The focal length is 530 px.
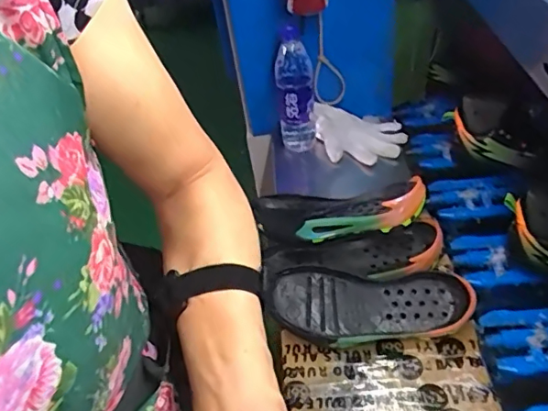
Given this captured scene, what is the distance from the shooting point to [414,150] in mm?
1001

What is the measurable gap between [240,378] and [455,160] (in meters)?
0.766

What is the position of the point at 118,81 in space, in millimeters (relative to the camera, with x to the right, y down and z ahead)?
(-92, -73, 313)

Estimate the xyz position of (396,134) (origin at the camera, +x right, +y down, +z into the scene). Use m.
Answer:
(0.224, -0.130, 0.970)

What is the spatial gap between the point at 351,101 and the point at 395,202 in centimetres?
34.2

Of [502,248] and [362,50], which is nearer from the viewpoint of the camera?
[502,248]

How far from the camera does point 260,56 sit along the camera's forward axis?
93.6 cm

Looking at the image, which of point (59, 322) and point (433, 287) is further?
point (433, 287)

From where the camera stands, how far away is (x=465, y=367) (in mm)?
631

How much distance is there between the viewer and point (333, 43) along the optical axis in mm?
933

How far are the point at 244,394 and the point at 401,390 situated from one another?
36.6cm

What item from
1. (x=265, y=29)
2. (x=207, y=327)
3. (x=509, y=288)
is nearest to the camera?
(x=207, y=327)

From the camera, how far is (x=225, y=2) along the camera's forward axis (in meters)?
0.912

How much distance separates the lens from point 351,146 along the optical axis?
3.144 feet

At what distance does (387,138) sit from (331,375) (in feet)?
1.577

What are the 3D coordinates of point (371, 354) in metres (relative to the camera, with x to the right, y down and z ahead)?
(0.121, 0.185, 0.660)

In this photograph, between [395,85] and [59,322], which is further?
[395,85]

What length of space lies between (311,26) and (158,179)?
579 mm

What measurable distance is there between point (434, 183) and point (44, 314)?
785 mm

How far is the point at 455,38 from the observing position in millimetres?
1014

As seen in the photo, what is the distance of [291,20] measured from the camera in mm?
865

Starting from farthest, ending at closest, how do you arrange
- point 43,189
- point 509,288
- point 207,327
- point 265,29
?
point 265,29 > point 509,288 > point 207,327 > point 43,189

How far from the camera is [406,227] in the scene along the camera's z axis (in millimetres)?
753
